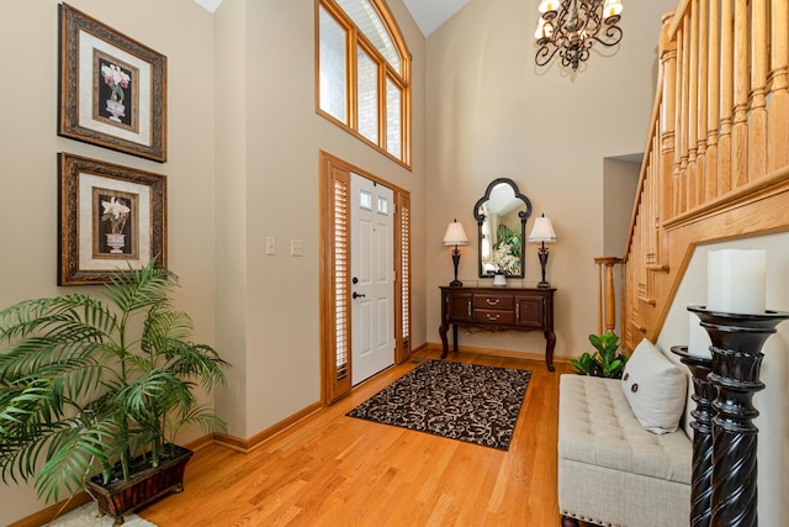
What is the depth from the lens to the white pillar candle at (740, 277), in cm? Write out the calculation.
Edge pixels: (735, 248), (735, 313)
Physical size parallel to the image plane ≈ 14.7 cm
Apparent size = 313 - 248 = 65 px
Focal length ≈ 360 px
Depth = focal length · physical size / apparent size = 360 · 14.7 / 65 = 81.4 cm
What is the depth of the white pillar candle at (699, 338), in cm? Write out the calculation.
Edge pixels: (694, 313), (694, 356)
Physical size parallel to the image plane ≈ 12.9 cm
Apparent size = 356 - 313 = 43 px
Depth = focal length · physical size / apparent size = 360 · 12.9 / 43 = 108.0 cm
